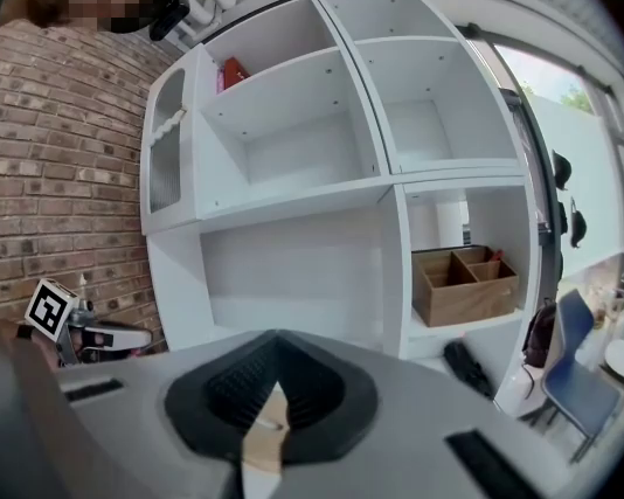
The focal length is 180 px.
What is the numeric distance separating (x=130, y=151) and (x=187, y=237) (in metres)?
0.45

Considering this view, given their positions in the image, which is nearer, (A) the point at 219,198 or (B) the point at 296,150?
(A) the point at 219,198

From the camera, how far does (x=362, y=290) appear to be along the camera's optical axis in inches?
23.64

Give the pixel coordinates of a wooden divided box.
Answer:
(466,281)

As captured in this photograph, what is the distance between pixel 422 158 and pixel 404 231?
356 mm

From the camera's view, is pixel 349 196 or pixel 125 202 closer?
pixel 349 196

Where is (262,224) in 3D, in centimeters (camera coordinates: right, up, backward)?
(-18.6, 9.3, -63.9)

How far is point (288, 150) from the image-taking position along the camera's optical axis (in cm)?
54.5

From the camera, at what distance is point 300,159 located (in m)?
0.54

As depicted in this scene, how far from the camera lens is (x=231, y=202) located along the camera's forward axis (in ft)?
1.57

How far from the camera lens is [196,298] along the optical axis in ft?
2.02

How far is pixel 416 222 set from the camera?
1.762 ft

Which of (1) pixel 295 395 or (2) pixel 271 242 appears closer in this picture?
(1) pixel 295 395

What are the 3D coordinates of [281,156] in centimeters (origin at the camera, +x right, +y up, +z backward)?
(-9.9, 32.1, -55.3)

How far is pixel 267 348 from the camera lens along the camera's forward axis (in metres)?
0.09

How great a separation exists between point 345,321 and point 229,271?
0.51 metres

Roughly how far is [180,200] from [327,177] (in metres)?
0.43

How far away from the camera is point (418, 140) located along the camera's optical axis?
45.3 cm
